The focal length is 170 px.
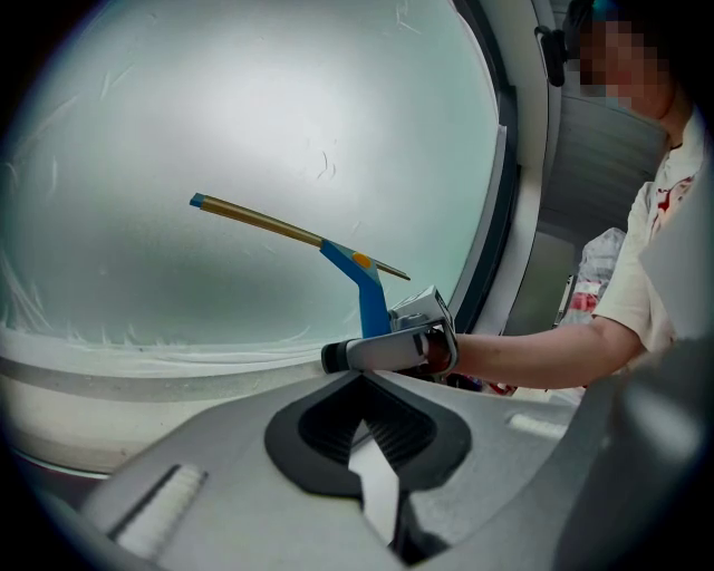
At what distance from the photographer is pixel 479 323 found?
1342 millimetres

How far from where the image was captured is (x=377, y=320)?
0.478 ft

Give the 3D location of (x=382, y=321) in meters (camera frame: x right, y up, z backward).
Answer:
(0.021, -0.031, -0.146)

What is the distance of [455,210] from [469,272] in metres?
0.389

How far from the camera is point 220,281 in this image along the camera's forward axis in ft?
0.462

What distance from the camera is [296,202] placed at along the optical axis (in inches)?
6.42

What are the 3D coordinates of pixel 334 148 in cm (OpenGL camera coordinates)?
(-2.8, 16.0, -16.1)

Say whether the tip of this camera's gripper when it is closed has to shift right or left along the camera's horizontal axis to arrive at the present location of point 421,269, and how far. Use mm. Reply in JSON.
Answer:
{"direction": "right", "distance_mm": 155}

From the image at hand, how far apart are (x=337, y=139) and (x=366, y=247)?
6.02 inches

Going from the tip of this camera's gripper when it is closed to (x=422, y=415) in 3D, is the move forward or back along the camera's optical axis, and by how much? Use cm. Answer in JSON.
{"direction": "back", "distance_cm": 5.4}

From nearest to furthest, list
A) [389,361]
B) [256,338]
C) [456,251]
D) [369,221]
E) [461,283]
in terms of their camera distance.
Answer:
1. [389,361]
2. [256,338]
3. [369,221]
4. [456,251]
5. [461,283]

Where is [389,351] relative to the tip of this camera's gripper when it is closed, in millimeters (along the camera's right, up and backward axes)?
(16, 4, -13)

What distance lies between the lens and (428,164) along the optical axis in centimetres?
27.9

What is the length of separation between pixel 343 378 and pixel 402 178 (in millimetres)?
296

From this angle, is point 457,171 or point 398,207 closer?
point 398,207

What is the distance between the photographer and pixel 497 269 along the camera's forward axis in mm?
1281

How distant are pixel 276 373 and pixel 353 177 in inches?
11.51

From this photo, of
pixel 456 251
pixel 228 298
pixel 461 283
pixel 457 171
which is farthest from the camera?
pixel 461 283

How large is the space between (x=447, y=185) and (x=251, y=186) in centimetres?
43.3

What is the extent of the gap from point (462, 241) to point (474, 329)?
1.192 meters

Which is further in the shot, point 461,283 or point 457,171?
point 461,283

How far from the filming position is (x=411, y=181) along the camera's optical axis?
266mm

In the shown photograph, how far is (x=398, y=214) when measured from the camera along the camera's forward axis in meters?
0.279

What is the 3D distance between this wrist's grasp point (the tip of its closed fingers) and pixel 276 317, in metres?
0.145

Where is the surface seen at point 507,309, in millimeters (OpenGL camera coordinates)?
(1313, -198, -1190)

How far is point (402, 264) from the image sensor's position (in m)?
0.350

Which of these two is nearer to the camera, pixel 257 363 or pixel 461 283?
pixel 257 363
